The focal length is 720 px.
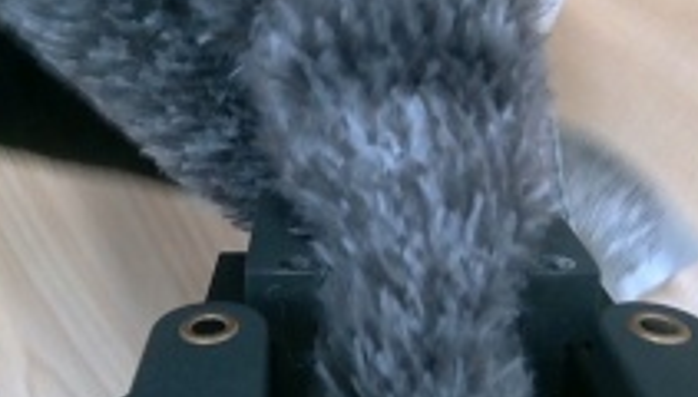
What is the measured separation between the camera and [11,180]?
0.23 meters

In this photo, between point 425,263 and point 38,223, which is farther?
point 38,223

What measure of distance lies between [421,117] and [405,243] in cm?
1.4

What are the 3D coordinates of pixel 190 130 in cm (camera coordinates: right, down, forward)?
(-2.1, -0.9, 9.6)

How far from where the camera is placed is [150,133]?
0.10 metres

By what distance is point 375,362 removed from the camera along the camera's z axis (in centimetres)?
7.7

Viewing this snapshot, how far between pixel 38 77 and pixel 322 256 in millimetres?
56

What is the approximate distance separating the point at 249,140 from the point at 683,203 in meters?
0.14

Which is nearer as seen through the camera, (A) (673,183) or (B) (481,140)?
(B) (481,140)

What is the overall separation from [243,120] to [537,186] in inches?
1.52

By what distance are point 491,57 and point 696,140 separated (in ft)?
0.46

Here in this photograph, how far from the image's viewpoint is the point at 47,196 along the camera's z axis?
0.23 meters

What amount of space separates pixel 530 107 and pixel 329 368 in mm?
39

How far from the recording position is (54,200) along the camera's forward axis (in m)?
0.23

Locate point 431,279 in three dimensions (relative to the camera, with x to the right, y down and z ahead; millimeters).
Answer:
(9, 9, 78)

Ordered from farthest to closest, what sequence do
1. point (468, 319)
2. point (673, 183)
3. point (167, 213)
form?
point (167, 213)
point (673, 183)
point (468, 319)

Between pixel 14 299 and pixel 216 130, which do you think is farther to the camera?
pixel 14 299

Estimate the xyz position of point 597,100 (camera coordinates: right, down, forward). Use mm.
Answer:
(72, -28, 209)

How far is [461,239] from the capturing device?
0.259 ft

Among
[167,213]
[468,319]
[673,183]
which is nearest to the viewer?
[468,319]

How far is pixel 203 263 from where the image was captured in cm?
20.8

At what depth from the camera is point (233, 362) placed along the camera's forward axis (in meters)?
0.07

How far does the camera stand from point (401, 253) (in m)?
0.08
